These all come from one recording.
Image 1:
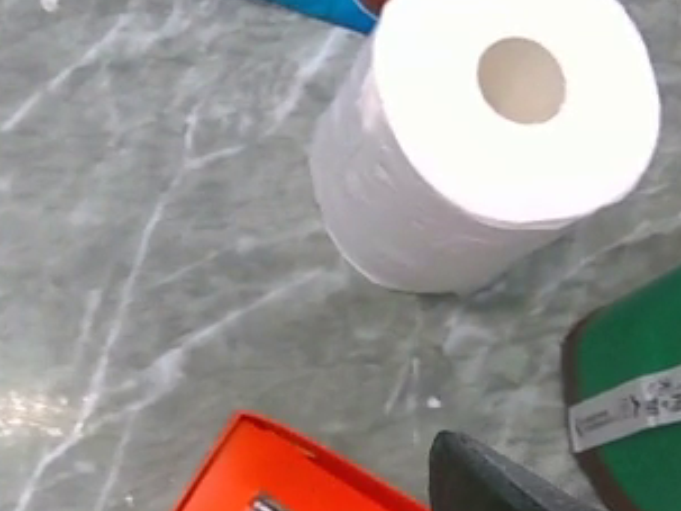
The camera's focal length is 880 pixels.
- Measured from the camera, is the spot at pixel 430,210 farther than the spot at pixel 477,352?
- no
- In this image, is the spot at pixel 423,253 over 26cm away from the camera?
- yes
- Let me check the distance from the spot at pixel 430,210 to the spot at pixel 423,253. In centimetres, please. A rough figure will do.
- 4cm
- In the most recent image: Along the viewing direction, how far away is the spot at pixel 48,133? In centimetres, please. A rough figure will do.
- 39cm
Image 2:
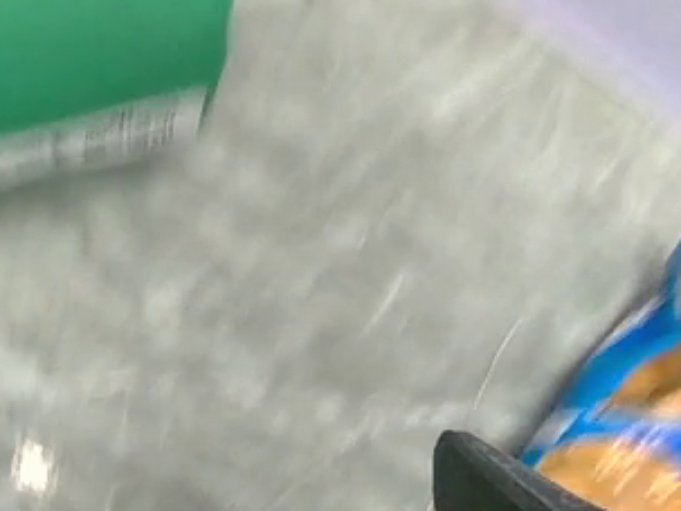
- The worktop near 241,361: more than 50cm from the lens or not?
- no
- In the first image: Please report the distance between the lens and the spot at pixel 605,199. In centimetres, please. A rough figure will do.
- 34cm
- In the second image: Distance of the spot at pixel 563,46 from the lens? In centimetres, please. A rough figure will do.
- 40cm
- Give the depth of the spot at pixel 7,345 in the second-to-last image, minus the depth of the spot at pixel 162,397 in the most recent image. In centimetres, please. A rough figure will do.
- 6cm
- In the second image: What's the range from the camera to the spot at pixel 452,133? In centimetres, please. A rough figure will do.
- 37cm
